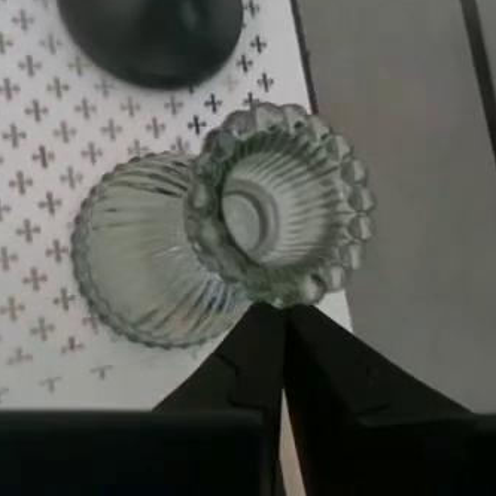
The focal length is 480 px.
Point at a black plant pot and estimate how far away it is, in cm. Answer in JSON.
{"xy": [151, 11], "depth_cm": 16.1}
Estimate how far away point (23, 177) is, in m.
0.16
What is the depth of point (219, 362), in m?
0.07
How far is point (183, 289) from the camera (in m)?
0.14
